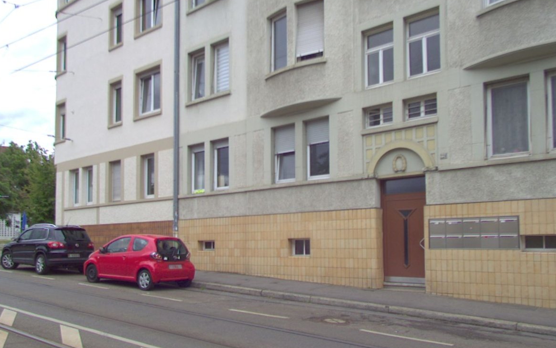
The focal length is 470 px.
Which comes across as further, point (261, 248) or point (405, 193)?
point (261, 248)

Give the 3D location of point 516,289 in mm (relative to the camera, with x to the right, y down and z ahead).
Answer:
(4977, 2363, 10122)

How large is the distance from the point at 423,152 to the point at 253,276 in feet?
20.1

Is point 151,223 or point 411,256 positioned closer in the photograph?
point 411,256

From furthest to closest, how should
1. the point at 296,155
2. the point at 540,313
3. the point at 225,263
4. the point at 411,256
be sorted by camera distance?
the point at 225,263, the point at 296,155, the point at 411,256, the point at 540,313

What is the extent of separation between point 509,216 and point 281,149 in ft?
21.6

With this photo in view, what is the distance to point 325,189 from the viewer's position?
13218 millimetres

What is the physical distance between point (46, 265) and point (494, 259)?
12994 millimetres

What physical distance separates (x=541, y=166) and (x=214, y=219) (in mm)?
9519

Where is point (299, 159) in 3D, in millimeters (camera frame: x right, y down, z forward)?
(590, -390, 13838)

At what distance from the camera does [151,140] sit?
18.3 metres

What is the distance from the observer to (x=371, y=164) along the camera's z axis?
12506 mm

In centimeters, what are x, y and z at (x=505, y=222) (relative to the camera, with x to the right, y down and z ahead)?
(483, 103, 1042)

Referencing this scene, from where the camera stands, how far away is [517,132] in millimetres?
11101

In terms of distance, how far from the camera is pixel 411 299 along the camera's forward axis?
1051 cm

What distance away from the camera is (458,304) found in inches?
400

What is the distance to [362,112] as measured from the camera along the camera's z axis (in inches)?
507

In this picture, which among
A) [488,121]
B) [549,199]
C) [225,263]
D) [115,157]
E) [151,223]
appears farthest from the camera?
[115,157]

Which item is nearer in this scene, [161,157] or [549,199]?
[549,199]

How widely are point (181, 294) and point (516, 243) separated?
7.96 metres

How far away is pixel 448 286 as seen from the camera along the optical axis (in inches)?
430

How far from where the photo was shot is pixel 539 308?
382 inches

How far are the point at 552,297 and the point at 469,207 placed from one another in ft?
7.78
